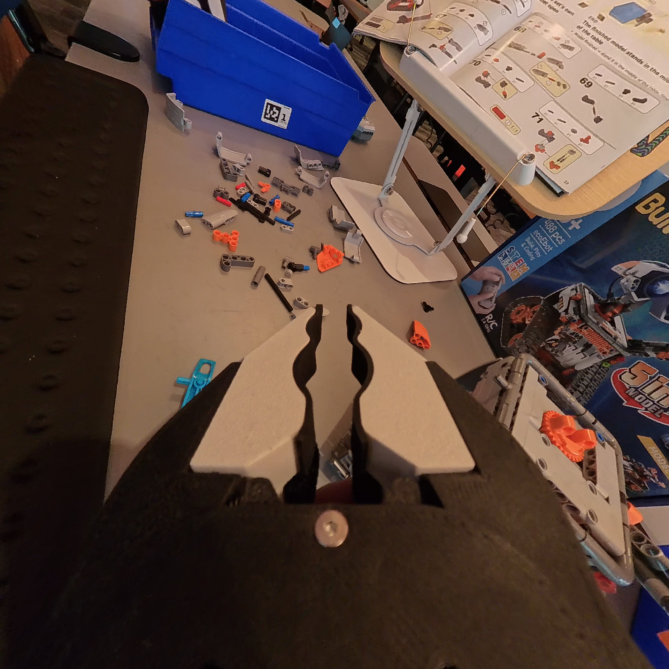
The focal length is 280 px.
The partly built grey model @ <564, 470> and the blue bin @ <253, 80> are 523 mm apart.
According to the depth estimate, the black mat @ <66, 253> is 187 mm from the camera.
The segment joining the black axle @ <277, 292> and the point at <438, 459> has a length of 235 mm.
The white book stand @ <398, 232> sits 437 mm from the camera.
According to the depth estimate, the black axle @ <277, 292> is 274 mm from the camera.
